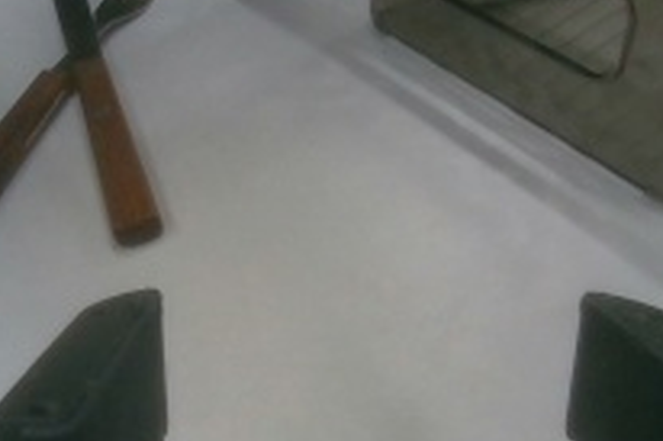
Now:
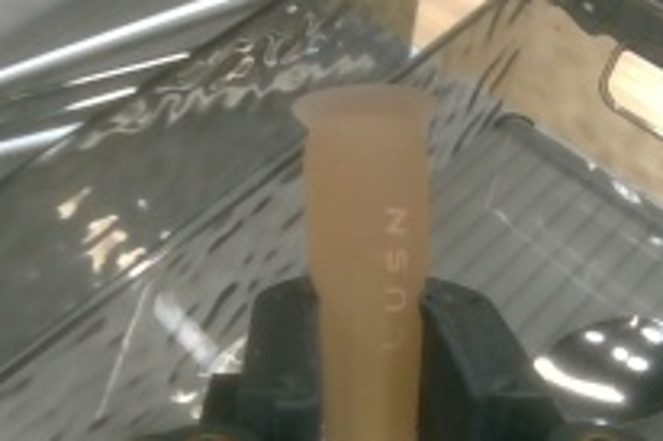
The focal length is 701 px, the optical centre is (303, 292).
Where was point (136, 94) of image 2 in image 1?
out of view
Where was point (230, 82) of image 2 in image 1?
out of view
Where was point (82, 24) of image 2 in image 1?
out of view
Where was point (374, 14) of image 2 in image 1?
out of view
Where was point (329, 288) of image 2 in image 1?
out of view
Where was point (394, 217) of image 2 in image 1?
out of view
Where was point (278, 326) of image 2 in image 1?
out of view
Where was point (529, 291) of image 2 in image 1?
out of view
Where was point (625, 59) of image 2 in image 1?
out of view
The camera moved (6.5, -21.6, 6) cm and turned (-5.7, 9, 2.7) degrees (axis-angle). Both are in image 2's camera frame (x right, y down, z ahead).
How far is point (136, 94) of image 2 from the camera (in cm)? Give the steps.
In image 1: out of view, so can't triangulate
Depth by eye ≈ 21.1 cm
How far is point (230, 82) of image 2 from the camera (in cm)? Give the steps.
In image 1: out of view, so can't triangulate
Depth by eye ≈ 23.9 cm
